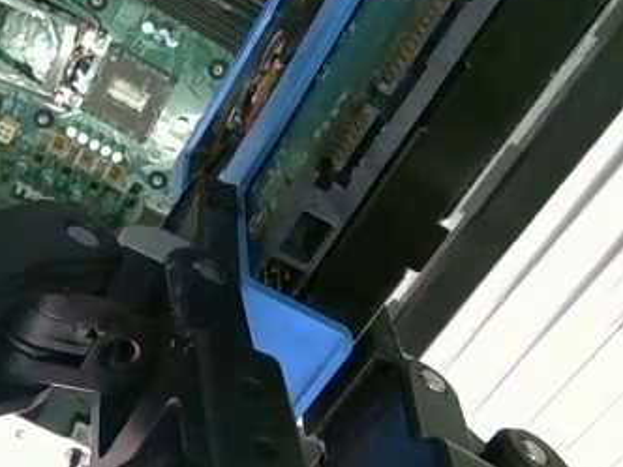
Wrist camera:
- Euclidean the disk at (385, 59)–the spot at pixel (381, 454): 6.1 cm
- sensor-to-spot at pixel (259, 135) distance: 15.0 cm
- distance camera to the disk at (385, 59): 11.9 cm
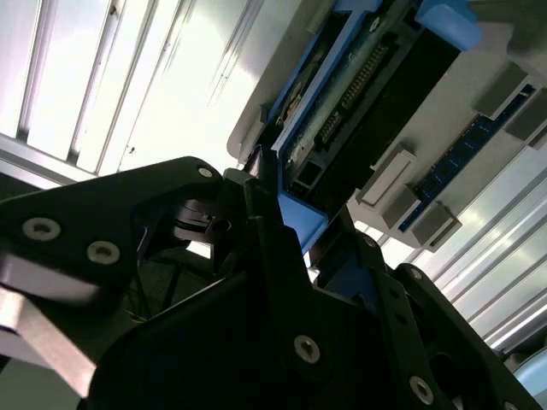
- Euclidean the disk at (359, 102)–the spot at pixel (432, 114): 17.8 cm
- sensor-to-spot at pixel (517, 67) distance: 23.3 cm
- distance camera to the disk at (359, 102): 11.0 cm
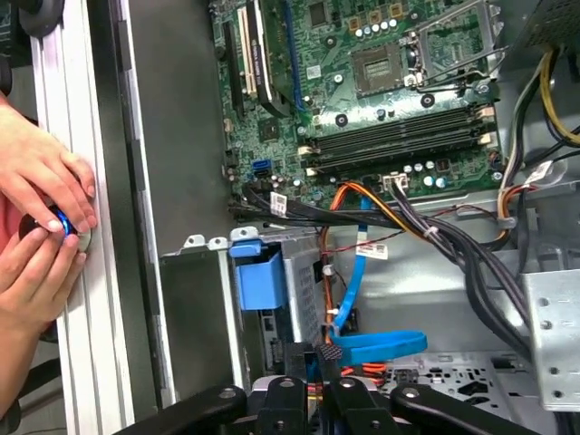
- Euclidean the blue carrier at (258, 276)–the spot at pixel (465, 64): 23.9 cm
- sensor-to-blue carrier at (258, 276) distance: 20.9 cm
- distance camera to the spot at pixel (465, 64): 28.8 cm
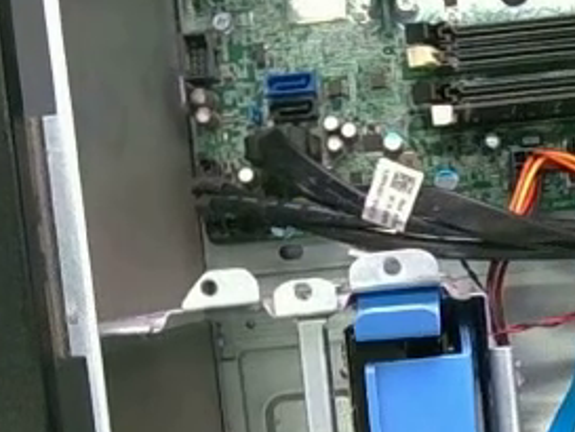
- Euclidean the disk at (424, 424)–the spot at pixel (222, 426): 17.6 cm
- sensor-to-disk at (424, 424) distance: 16.1 cm
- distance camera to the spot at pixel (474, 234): 23.6 cm
